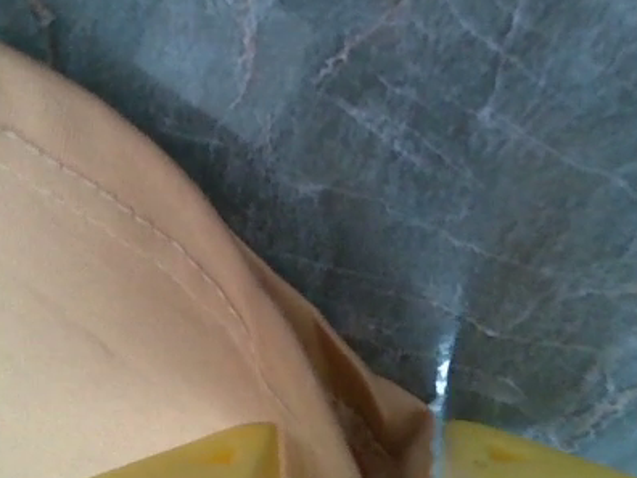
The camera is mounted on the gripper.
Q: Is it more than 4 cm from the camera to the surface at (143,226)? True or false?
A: True.
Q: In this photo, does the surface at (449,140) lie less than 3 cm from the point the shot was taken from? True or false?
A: False.
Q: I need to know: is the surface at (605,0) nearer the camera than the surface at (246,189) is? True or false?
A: True.
